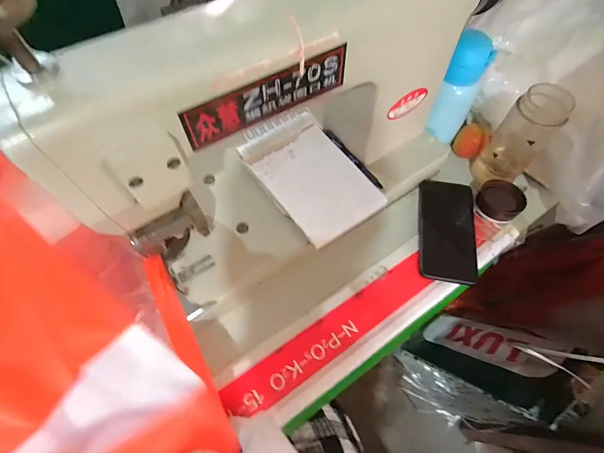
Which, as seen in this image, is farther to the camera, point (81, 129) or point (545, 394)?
point (545, 394)

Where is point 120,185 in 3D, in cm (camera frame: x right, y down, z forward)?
(-14.9, -3.4, 27.1)

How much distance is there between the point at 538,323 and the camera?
0.91 meters

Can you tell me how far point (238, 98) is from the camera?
0.28 meters

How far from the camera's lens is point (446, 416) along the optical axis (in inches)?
38.19

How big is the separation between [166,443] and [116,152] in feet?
0.83

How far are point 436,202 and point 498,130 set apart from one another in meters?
0.20

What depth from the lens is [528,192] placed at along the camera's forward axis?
534 mm

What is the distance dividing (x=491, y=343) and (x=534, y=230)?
0.38m

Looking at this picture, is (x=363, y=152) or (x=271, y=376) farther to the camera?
(x=363, y=152)

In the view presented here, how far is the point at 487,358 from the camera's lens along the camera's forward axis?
2.841 ft

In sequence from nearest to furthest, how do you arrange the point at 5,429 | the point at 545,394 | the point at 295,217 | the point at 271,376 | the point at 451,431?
1. the point at 5,429
2. the point at 271,376
3. the point at 295,217
4. the point at 545,394
5. the point at 451,431

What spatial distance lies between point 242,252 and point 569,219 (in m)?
0.47

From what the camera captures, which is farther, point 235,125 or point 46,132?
point 235,125

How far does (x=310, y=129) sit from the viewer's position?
51.1 centimetres

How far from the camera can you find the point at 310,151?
0.50 m

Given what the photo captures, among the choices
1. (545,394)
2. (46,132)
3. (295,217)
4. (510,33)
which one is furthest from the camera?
(545,394)

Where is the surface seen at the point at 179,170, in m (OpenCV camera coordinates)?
(-0.106, -0.049, 0.286)

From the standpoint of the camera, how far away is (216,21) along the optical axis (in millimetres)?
266

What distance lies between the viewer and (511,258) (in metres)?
1.01

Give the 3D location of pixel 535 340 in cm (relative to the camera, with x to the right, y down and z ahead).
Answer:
(64.3, 31.4, 90.9)

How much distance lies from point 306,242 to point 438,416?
0.85m

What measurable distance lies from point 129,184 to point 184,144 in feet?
0.18
